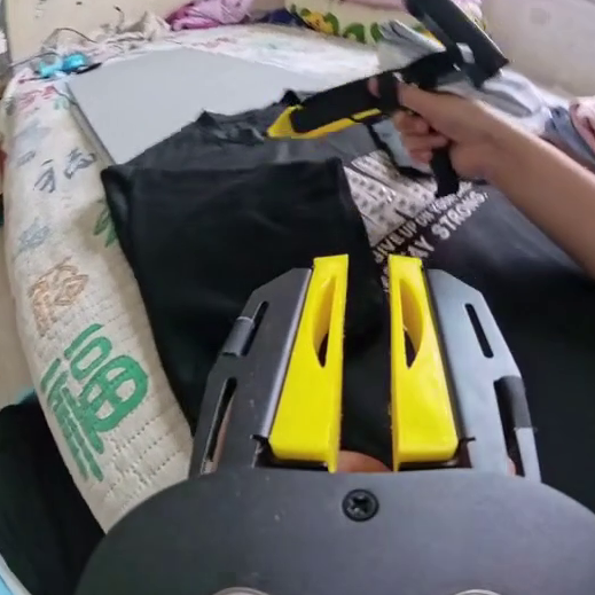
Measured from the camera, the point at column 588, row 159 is 37.5 centimeters away.
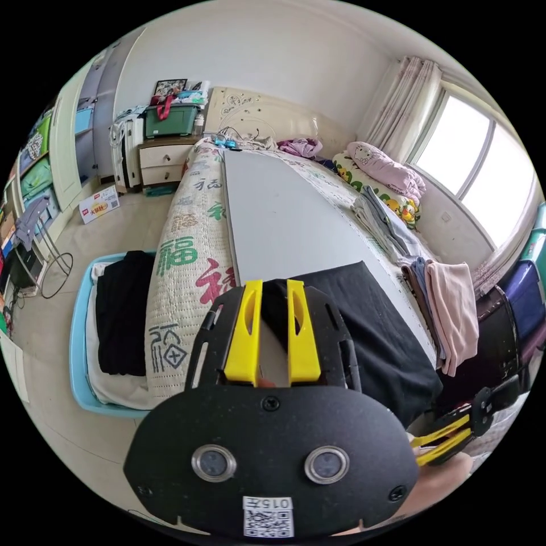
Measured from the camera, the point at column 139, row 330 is 32.1 centimeters away.
